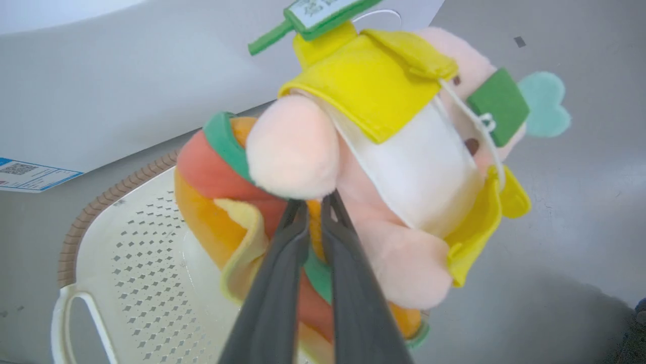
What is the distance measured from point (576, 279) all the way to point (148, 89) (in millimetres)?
614

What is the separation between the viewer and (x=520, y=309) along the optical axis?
1.105 ft

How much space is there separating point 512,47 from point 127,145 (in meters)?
0.65

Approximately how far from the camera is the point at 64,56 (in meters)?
0.18

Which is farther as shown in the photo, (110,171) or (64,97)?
(110,171)

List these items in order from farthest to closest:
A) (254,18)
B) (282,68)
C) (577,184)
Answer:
1. (577,184)
2. (282,68)
3. (254,18)

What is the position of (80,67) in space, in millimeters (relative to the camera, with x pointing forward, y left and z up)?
(194, 197, 90)

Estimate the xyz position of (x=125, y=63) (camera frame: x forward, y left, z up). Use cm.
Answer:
(20.9, 16.9, 9.7)

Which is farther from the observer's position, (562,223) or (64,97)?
(562,223)

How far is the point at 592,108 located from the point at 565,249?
0.25m

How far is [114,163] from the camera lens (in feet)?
1.23

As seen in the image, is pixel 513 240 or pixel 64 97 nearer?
pixel 64 97

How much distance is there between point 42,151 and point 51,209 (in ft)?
0.50

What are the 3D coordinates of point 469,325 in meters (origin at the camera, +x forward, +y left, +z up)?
(0.334, -0.207, -0.208)

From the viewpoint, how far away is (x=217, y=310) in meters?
0.32

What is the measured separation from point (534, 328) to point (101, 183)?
26.44 inches

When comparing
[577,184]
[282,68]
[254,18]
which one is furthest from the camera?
[577,184]

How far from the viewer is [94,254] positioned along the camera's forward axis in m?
0.22

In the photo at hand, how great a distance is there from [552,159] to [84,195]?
0.74m

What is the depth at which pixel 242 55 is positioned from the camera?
0.829 feet

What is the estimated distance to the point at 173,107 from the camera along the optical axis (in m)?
0.30

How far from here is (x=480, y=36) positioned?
42.6cm

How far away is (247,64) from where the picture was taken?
270 millimetres
